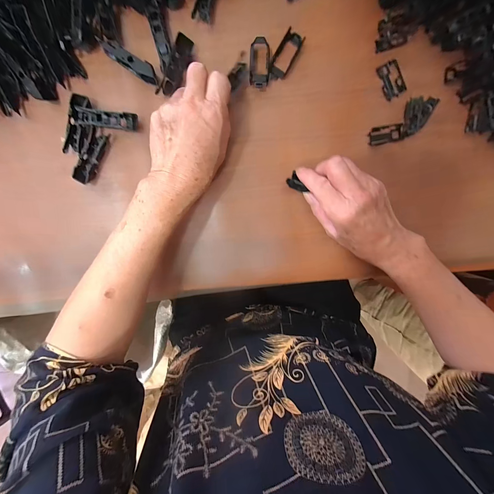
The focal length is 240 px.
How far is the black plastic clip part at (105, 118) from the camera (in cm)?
27.7
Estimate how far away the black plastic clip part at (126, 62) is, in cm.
26.3
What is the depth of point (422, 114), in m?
0.268
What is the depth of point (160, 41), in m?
0.257
